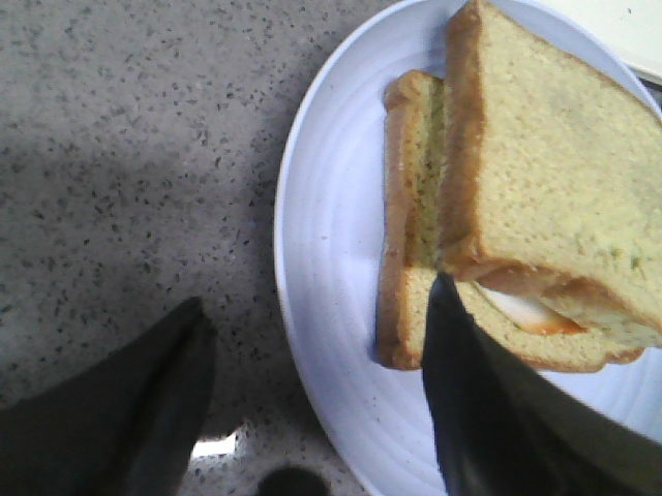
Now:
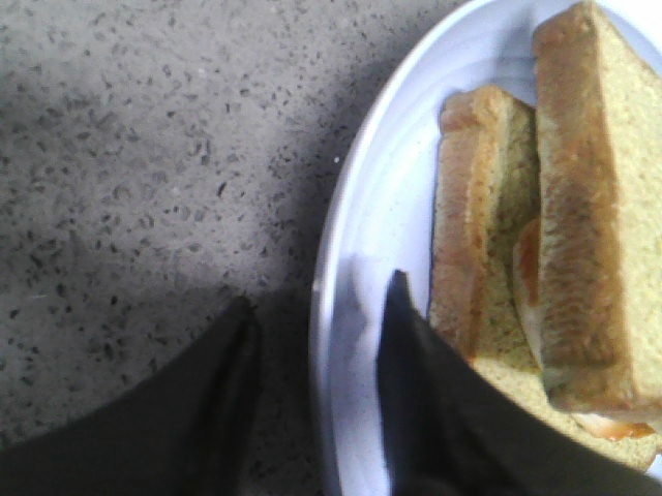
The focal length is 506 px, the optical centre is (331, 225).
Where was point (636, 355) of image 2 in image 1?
[487, 231]
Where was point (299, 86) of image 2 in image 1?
[270, 88]
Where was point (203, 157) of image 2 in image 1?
[203, 141]
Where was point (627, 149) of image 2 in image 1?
[503, 100]
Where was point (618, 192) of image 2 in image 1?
[484, 128]
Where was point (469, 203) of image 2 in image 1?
[401, 156]
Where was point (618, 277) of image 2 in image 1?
[474, 181]
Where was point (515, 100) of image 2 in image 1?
[436, 79]
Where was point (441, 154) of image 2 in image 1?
[386, 127]
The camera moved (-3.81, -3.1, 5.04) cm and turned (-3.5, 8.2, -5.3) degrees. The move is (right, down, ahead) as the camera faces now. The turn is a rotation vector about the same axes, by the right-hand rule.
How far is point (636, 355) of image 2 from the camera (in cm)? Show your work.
In image 1: (487, 231)
Lens distortion: small
Without the rotation = (487, 231) rotated by (3.5, -8.2, 5.3) degrees = (411, 211)
Shift in x = 411 − 636 = -225 px
Pixels from centre = 411 − 331 = 80 px
Depth = (focal length × move right − pixels from centre × move ahead) ÷ shift = (506 × (-3.81) − 80 × 5.04) ÷ (-225) = (-1927.86 − 403.2) ÷ (-225) = -2331.06 ÷ (-225) = 10.4 cm
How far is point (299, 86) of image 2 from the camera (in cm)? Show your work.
In image 1: (270, 88)
Lens distortion: small
Without the rotation = (270, 88) rotated by (3.5, -8.2, 5.3) degrees = (208, 41)
Shift in x = 208 − 299 = -91 px
Pixels from centre = 208 − 331 = -123 px
Depth = (focal length × move right − pixels from centre × move ahead) ÷ shift = (506 × (-3.81) − (-123) × 5.04) ÷ (-91) = (-1927.86 − (-619.92)) ÷ (-91) = -1307.94 ÷ (-91) = 14.4 cm
